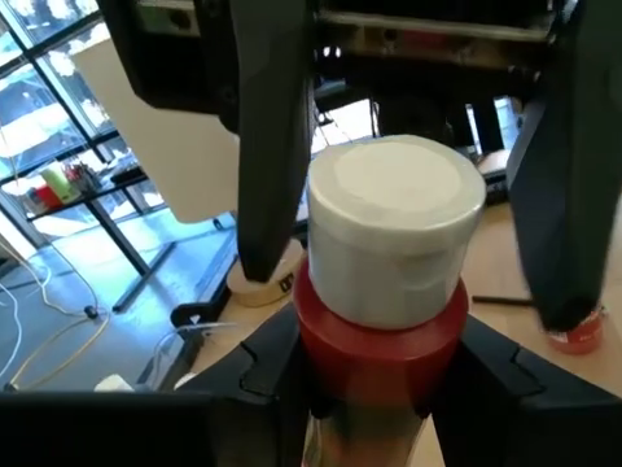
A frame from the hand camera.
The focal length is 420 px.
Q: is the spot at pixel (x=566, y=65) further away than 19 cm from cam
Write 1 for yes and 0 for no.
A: 0
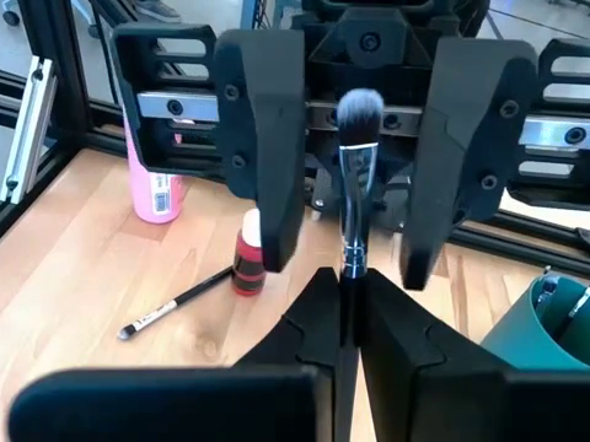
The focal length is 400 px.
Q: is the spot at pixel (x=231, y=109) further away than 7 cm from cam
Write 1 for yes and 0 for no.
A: 1
